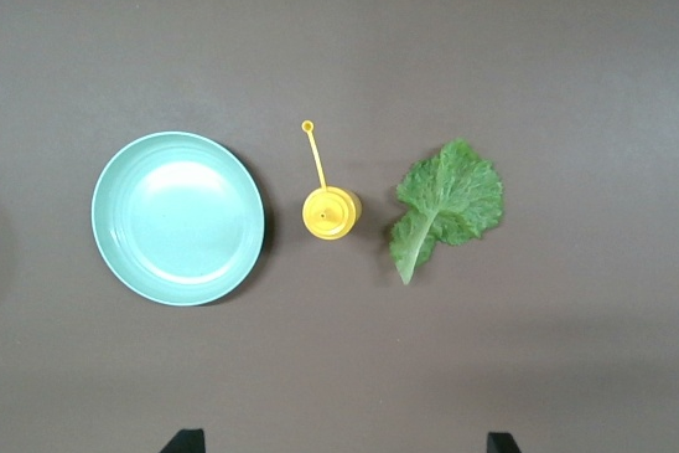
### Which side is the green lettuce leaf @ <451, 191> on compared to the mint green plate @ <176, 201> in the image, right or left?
right

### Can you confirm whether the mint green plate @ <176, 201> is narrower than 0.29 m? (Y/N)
Y

